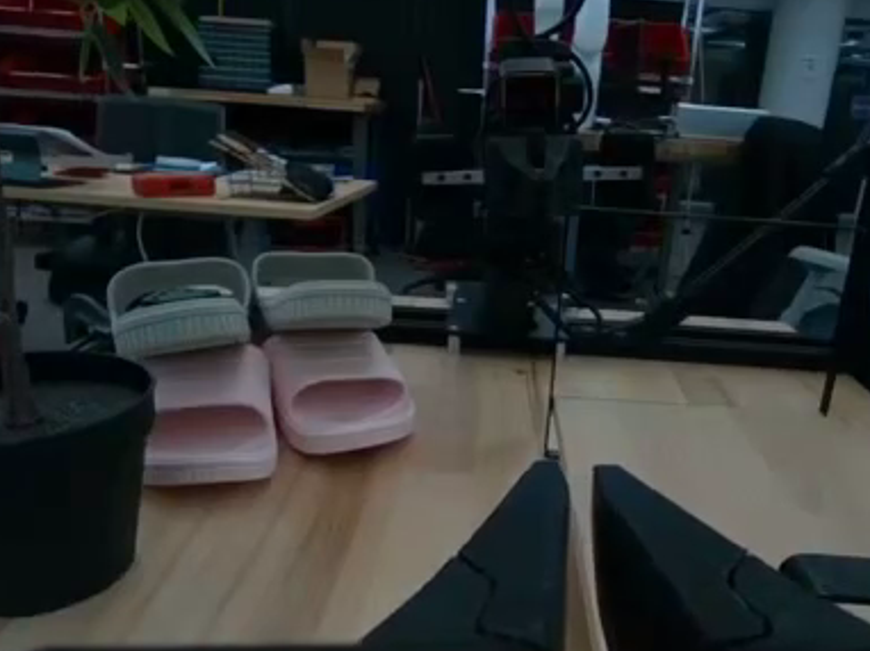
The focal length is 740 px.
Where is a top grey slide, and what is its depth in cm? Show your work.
Position in the image: (176, 299)
Opposite edges: (109, 315), (249, 295)
Apparent span = sqrt((249 - 109)^2 + (315 - 295)^2) = 141 px
Real span ≈ 9.5 cm
Distance = focal length * real span / apparent span = 740 * 9.5 / 141 = 49.9 cm
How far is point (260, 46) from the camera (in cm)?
499.4
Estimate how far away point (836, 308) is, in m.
0.826
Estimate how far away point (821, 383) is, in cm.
75.0
